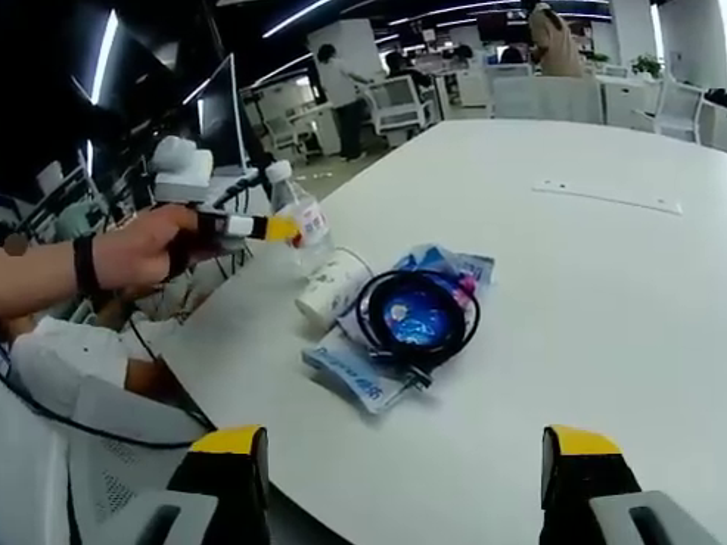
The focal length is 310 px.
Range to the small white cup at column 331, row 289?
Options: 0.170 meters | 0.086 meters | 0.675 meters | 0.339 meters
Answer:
0.339 meters
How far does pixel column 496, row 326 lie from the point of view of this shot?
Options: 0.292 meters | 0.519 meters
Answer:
0.292 meters
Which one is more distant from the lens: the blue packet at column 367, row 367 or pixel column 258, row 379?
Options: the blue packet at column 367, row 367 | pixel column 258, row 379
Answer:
pixel column 258, row 379
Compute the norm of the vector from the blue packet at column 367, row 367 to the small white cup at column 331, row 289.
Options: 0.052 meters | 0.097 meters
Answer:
0.097 meters
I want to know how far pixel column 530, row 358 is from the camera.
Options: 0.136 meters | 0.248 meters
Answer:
0.248 meters
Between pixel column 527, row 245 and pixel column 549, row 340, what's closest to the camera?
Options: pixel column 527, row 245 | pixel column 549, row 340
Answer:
pixel column 549, row 340
